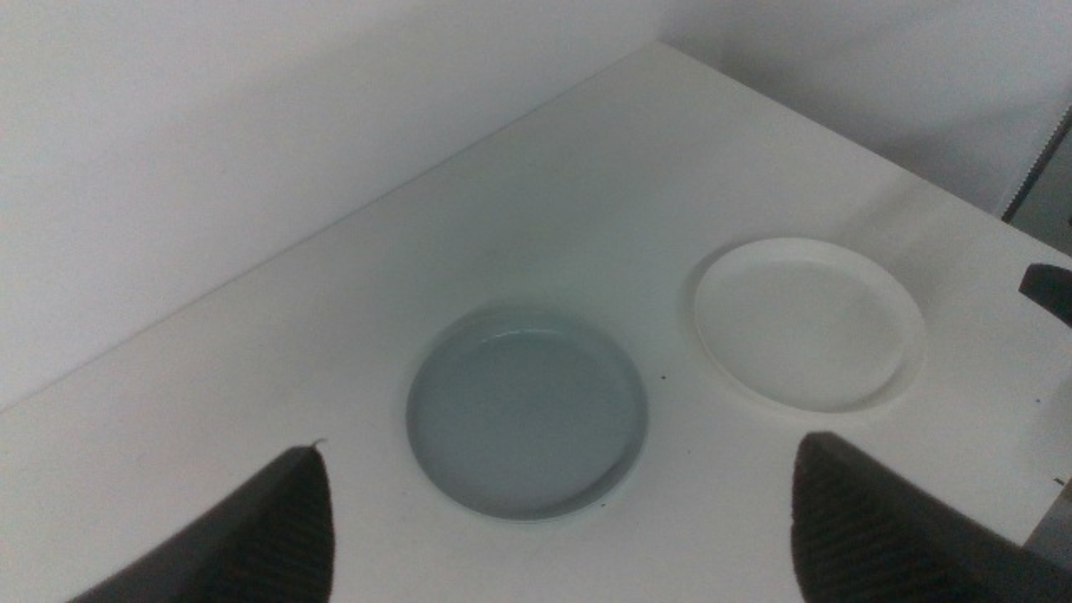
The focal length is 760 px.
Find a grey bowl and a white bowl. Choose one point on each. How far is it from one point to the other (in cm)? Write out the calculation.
Grey bowl: pixel (526, 411), depth ≈ 59.5 cm
White bowl: pixel (809, 322), depth ≈ 63.7 cm
Gap across the image ≈ 24.6 cm
Depth gap = 63.7 − 59.5 = 4.2 cm
Distance = √(gap across the image² + depth gap²) = √(24.6² + 4.2²) = 25.0 cm
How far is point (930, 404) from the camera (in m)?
0.586
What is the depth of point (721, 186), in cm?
75.2
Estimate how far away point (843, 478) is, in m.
0.100
